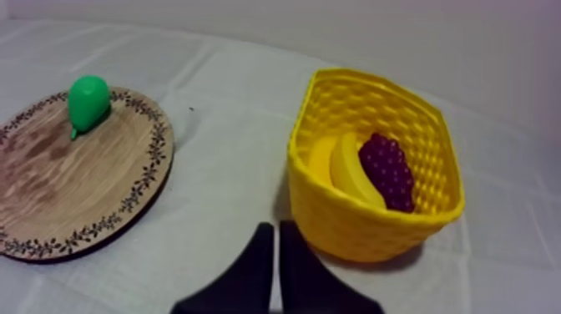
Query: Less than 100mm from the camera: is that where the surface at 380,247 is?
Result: No
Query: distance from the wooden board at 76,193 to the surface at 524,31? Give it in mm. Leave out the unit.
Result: 828
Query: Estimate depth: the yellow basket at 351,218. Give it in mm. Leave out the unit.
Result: 261
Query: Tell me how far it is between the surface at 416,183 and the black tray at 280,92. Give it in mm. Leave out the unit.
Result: Not in this picture
